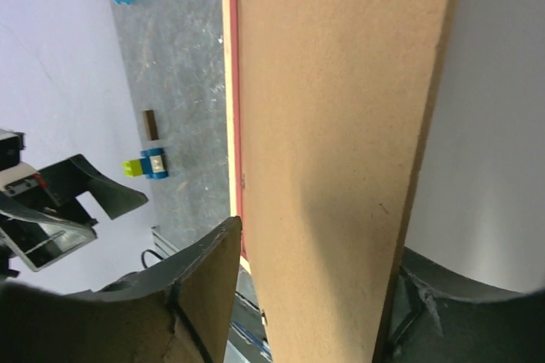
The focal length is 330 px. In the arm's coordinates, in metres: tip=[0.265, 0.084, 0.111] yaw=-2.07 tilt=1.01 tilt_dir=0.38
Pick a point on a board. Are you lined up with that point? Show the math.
Board: pixel (341, 58)
Spot straight below the gripper: (300, 221)
Error right in the image ~ 0.038 m
Error up in the image ~ 0.068 m
Image right, in the arm's axes = (cos(yaw), sin(yaw)) = (cos(-2.07), sin(-2.07)) = (-0.479, -0.878)
Image up, in the arm's axes = (-sin(yaw), cos(yaw)) = (0.878, -0.479)
Move = error right * image right + error up * image up = 0.038 * (-0.479, -0.878) + 0.068 * (0.878, -0.479) = (0.042, -0.066) m
Target = tip + move = (0.265, 0.084) + (0.042, -0.066) = (0.307, 0.018) m
Length of the move = sqrt(0.042**2 + (-0.066)**2) = 0.078 m
Lined up (within 0.02 m)? 0.078 >= 0.02, so no
